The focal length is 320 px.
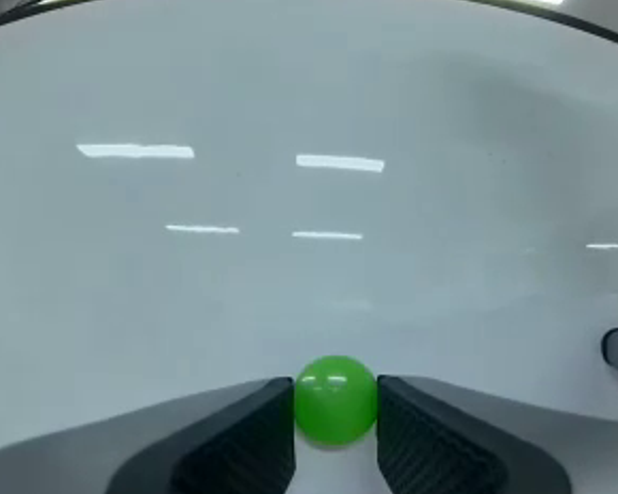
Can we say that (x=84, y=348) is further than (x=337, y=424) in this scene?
Yes

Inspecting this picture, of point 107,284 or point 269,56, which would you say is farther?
point 269,56

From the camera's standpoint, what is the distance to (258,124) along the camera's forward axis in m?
0.22

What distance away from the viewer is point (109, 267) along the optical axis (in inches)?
7.97

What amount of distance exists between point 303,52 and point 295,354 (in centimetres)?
22.9

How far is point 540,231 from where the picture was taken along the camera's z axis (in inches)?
7.79

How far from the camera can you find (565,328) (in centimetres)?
18.2

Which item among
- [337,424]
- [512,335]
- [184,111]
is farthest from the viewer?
[184,111]

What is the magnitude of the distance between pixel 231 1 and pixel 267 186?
0.669ft

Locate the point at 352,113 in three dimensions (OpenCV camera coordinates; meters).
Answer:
(0.031, -0.098, 0.222)

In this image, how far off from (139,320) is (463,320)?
204mm

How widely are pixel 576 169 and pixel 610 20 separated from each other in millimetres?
2965

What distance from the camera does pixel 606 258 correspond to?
0.625 ft

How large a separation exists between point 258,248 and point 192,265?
0.04m

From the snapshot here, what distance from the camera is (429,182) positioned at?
0.684 feet

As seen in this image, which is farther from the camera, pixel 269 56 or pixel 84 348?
pixel 269 56

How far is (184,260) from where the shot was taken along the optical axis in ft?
0.66

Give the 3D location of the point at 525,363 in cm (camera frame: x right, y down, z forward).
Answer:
(13.9, 8.0, 17.9)

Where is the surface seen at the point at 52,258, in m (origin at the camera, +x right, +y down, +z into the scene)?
(-0.186, 0.011, 0.205)

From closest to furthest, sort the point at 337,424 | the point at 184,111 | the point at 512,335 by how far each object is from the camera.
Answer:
the point at 337,424, the point at 512,335, the point at 184,111

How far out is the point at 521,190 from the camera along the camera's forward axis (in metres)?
0.20

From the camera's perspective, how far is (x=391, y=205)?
0.675 ft

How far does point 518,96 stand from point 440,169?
4.54 inches
